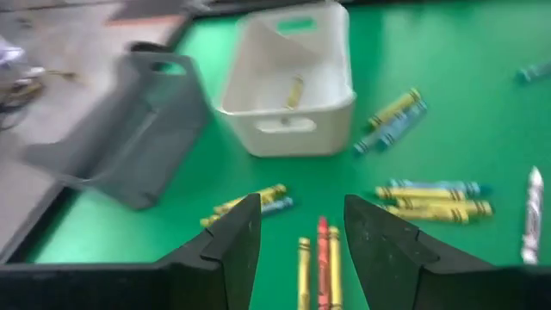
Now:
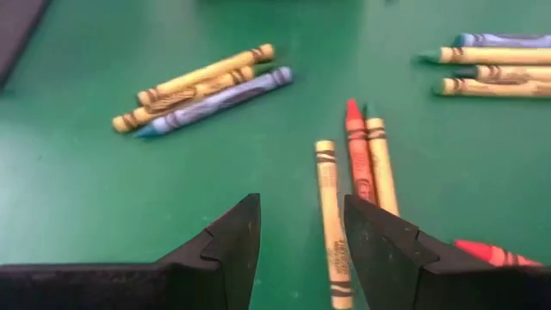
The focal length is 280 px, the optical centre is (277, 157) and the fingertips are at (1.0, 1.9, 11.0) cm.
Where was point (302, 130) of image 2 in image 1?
[294, 232]
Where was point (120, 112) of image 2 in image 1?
[204, 216]
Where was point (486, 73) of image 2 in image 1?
[403, 203]
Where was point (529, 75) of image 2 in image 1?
[428, 205]
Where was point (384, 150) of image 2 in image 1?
[337, 246]
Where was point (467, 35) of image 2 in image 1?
[391, 179]
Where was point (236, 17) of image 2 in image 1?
[268, 167]
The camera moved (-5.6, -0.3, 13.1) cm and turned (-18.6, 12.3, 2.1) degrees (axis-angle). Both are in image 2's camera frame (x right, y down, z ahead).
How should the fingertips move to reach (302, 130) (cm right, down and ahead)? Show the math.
Same point in image 1: (294, 232)
Lens distortion: small
With the camera's turn undone = (294, 232) rotated by (18.6, -12.3, -2.1) degrees = (234, 140)
Parallax in x = 234 − 302 = -68 px
Pixels from centre = 234 − 277 = -43 px
Depth = (focal length × move right − pixels from centre × move ahead) ÷ parallax = (280 × (-5.6) − (-43) × 13.1) ÷ (-68) = (-1568 − (-563.3)) ÷ (-68) = -1004.7 ÷ (-68) = 14.8 cm
Right of the camera = (x − centre x) × depth ÷ focal length = (302 − 277) × 14.8 ÷ 280 = 1.3 cm
Down from the camera = (y − centre y) × depth ÷ focal length = (130 − 157) × 14.8 ÷ 280 = -1.4 cm
Offset = (right, down, depth) − fingertips = (1.3, -1.4, 14.8) − (1.0, 1.9, 11.0) = (0.3, -3.3, 3.8) cm
Between the fingers? no
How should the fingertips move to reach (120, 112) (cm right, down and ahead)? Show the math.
Same point in image 1: (204, 216)
Lens distortion: small
With the camera's turn undone = (204, 216) rotated by (18.6, -12.3, -2.1) degrees = (137, 129)
Parallax in x = 137 − 120 = 17 px
Pixels from centre = 137 − 277 = -140 px
Depth = (focal length × move right − pixels from centre × move ahead) ÷ parallax = (280 × (-5.6) − (-140) × 13.1) ÷ 17 = (-1568 − (-1834)) ÷ 17 = 266 ÷ 17 = 15.6 cm
Right of the camera = (x − centre x) × depth ÷ focal length = (120 − 277) × 15.6 ÷ 280 = -8.7 cm
Down from the camera = (y − centre y) × depth ÷ focal length = (112 − 157) × 15.6 ÷ 280 = -2.5 cm
Offset = (right, down, depth) − fingertips = (-8.7, -2.5, 15.6) − (1.0, 1.9, 11.0) = (-9.7, -4.4, 4.6) cm
Between the fingers? no
